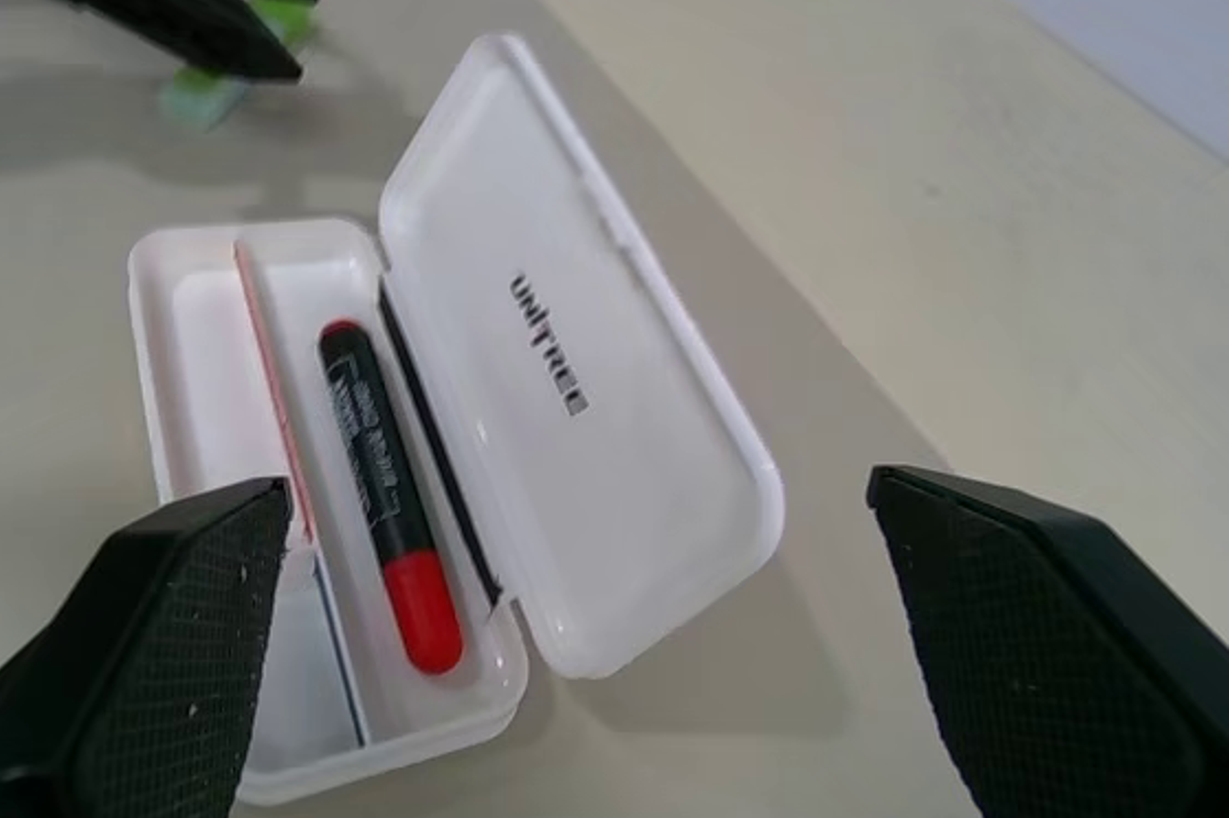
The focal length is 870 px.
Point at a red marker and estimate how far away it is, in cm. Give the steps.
Pixel: (388, 498)
Endpoints: (364, 506), (419, 489)
Size in pixels = sqrt((419 - 364)**2 + (506 - 489)**2) = 58 px
Real size ~ 1.7 cm
Depth = focal length * real size / size in pixels = 870 * 1.7 / 58 = 25.5 cm
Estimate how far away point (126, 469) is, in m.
0.264
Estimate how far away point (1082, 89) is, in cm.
54.6
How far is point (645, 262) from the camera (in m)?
0.214
